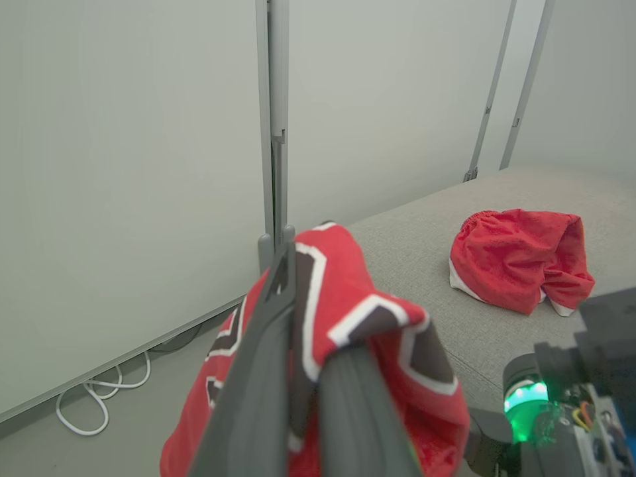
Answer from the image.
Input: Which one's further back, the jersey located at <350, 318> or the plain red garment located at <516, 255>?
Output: The plain red garment.
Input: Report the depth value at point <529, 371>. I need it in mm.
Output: Around 176 millimetres.
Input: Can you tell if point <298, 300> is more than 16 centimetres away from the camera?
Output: No.
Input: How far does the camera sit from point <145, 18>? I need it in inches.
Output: Roughly 19.1 inches.
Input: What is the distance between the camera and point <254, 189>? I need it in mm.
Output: That's 768 millimetres.
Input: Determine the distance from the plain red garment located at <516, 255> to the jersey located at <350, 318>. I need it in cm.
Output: My estimate is 42.7 centimetres.
